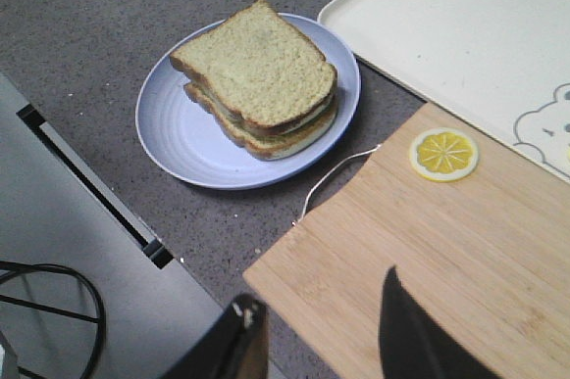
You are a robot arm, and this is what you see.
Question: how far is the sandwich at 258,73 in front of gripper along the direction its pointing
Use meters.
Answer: Approx. 0.363 m

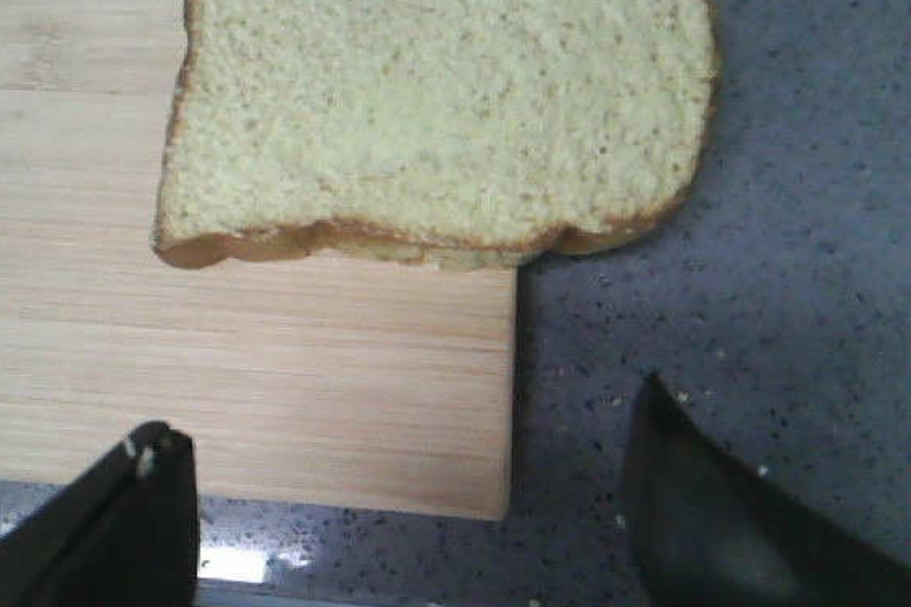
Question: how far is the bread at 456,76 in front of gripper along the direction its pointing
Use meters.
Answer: Approx. 0.111 m

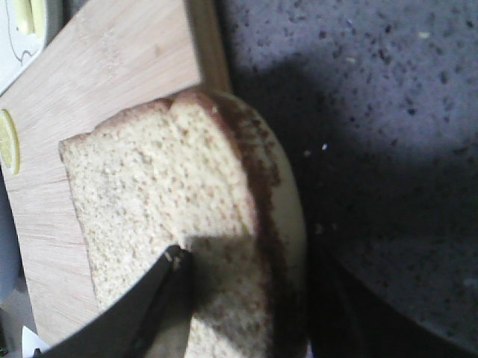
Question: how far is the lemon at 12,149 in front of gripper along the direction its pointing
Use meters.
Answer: Approx. 0.201 m

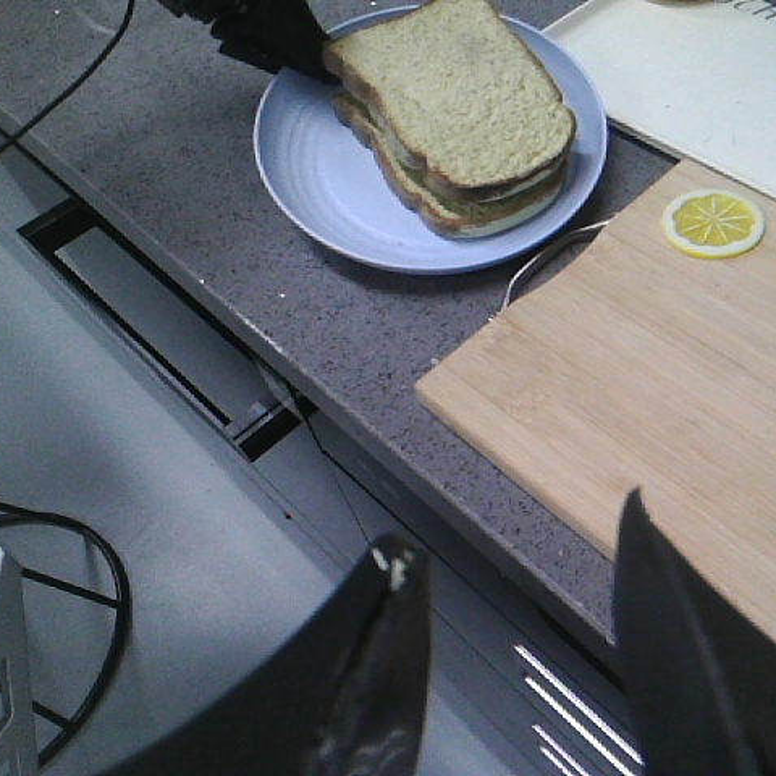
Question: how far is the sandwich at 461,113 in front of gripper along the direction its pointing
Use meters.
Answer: Approx. 0.419 m

